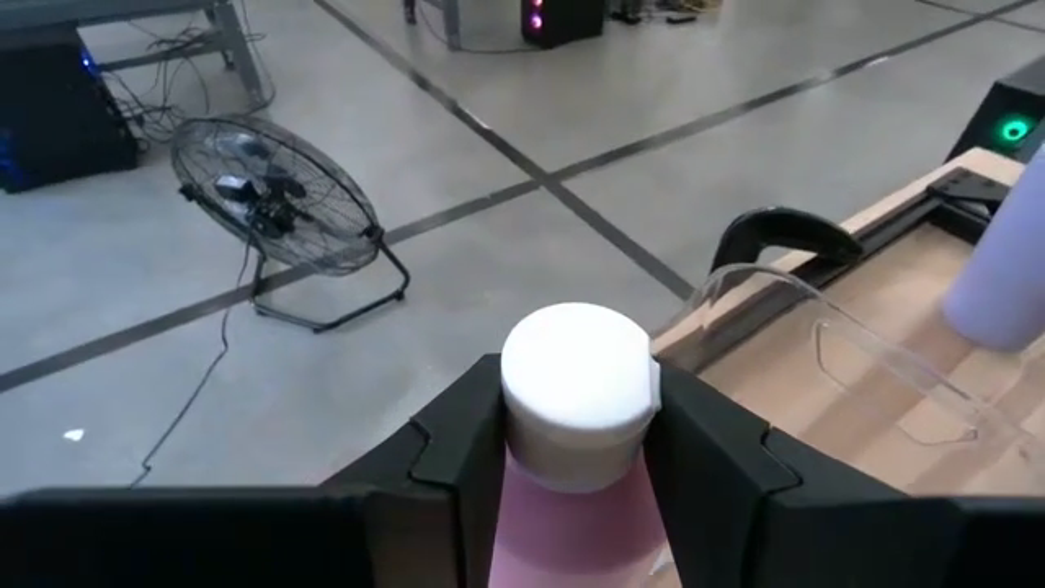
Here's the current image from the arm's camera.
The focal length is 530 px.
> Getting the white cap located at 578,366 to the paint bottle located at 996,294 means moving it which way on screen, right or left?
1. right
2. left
1. right
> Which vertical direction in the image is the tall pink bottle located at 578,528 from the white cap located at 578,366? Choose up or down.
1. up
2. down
2. down
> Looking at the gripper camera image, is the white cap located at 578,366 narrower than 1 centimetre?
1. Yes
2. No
2. No
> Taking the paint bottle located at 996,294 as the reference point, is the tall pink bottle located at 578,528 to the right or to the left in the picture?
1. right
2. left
2. left
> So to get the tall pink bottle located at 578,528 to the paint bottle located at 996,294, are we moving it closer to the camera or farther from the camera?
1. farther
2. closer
1. farther
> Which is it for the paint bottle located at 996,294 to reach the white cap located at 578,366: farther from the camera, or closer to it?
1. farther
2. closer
2. closer
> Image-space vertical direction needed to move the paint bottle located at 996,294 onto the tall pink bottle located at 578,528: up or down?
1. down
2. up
1. down
